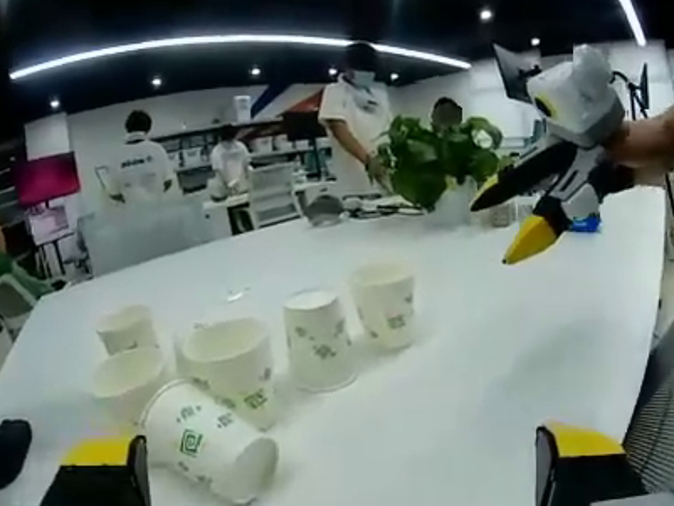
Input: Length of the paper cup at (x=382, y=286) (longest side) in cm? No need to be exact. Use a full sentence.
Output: The true length of the paper cup at (x=382, y=286), not its pixel size, is 9 cm.
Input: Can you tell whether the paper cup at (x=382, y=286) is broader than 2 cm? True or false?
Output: true
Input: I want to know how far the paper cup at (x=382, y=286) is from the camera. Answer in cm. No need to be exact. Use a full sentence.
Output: The camera depth at the paper cup at (x=382, y=286) is 35 cm.
